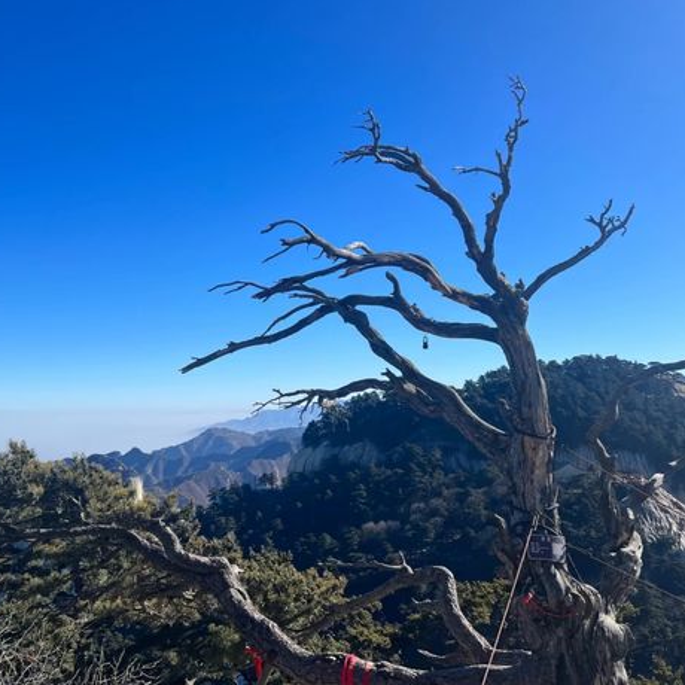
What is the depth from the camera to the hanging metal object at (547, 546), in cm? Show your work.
Edges: (528, 548), (566, 548)
Real span across the line of sight: about 27.8 cm
Span in pixels = 566 - 528 = 38 px
Focal length: about 590 px
Distance from the camera = focal length * real span / span in pixels = 590 * 27.8 / 38 = 431.6 cm
